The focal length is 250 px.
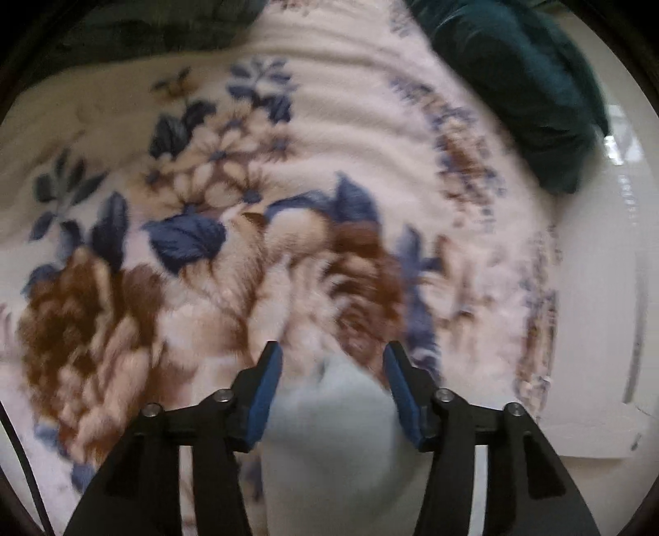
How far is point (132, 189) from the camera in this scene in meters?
0.10

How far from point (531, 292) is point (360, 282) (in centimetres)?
36.5

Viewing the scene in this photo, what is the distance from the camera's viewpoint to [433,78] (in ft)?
0.80

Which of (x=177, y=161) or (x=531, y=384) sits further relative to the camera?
(x=531, y=384)

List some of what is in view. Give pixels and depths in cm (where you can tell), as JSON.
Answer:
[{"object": "flowery blanket", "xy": [288, 185], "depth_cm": 14.6}, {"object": "pale blue pants", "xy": [334, 429]}]

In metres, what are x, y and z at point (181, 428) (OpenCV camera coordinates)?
(-0.052, 0.051, 0.062)

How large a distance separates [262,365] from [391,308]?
107mm

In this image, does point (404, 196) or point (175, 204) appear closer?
point (175, 204)

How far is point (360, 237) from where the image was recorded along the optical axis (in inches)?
6.57

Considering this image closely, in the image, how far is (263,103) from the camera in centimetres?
13.8

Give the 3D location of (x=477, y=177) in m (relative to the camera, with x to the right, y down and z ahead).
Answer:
(0.177, -0.126, 0.258)

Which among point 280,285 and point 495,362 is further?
point 495,362

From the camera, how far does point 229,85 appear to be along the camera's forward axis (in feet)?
0.41

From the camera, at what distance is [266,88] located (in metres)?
0.14

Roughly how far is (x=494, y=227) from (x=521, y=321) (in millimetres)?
159

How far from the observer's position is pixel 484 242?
0.25 metres

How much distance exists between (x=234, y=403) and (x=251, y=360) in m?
0.06

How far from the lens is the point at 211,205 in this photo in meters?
0.12
